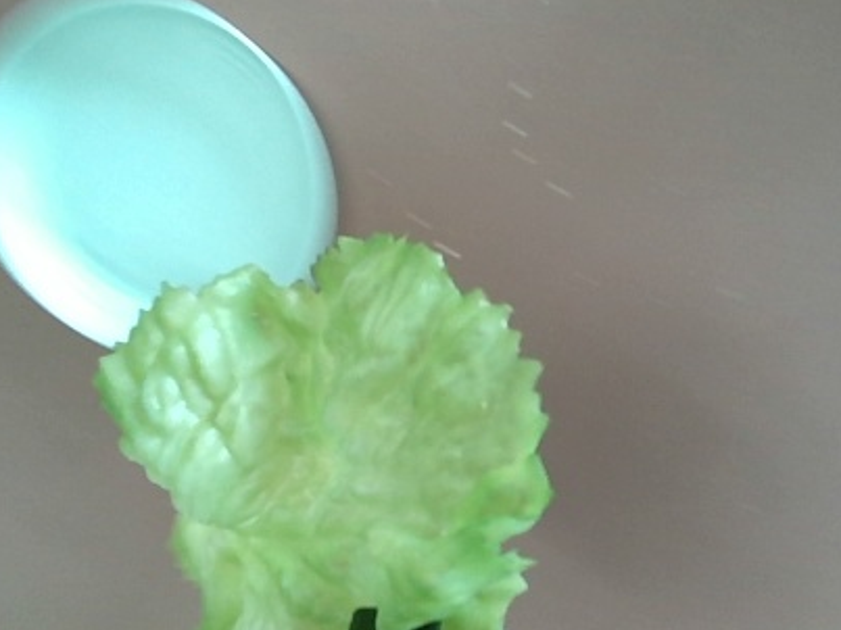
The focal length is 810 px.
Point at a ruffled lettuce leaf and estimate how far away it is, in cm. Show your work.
Position in the image: (339, 430)
Edge pixels: (175, 522), (545, 418)
Size in the image = √((545 - 175)² + (522 - 418)²) = 384 px
Real size ≈ 8.2 cm
Depth = focal length × real size / size in the image = 810 × 8.2 / 384 = 17.3 cm
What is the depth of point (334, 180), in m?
0.452
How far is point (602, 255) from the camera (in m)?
0.461
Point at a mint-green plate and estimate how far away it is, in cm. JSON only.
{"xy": [140, 153], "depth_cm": 45.0}
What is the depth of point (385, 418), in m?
0.166
